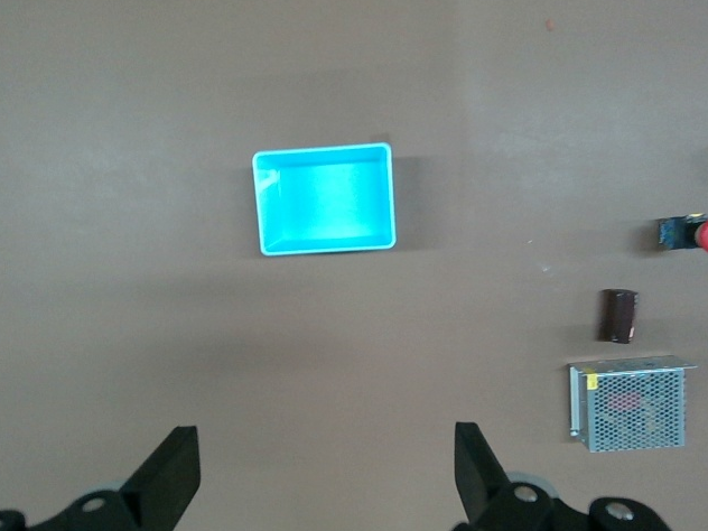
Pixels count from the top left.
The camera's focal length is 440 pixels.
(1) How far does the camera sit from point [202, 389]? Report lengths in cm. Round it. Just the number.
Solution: 56
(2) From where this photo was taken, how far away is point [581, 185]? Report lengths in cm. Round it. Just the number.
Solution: 51
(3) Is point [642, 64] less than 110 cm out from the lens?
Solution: yes
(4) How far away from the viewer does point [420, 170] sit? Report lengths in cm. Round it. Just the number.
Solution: 51
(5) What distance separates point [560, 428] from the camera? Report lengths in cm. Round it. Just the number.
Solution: 55
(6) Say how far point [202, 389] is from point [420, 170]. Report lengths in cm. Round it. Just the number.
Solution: 39
